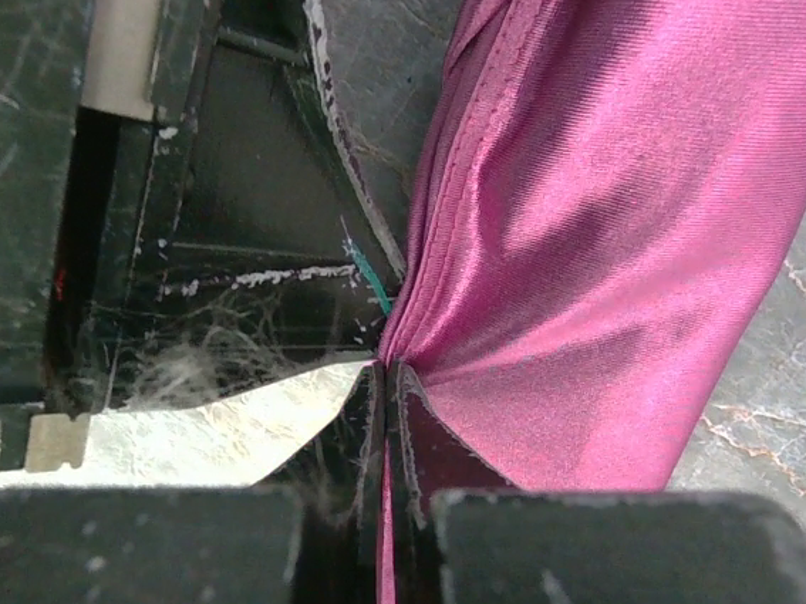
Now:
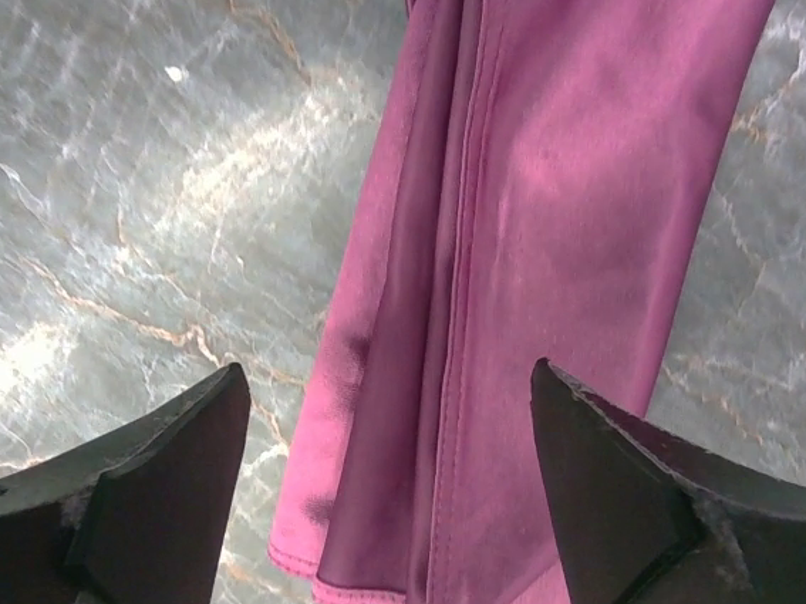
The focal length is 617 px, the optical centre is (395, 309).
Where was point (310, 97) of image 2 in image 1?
hidden
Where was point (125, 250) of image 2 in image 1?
hidden
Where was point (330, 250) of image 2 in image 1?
hidden
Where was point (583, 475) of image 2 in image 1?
on the gripper
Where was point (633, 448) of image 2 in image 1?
on the gripper
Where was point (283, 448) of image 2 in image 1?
hidden
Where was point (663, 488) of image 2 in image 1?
on the gripper
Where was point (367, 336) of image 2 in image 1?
moved
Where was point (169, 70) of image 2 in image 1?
hidden
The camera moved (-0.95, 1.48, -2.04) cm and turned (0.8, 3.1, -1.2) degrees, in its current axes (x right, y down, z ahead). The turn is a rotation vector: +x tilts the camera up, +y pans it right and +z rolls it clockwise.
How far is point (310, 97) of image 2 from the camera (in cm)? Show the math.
Match in image 1: hidden, so can't triangulate
Depth ≈ 17.8 cm
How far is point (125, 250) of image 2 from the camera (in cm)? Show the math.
Match in image 1: hidden, so can't triangulate
Depth ≈ 19.7 cm
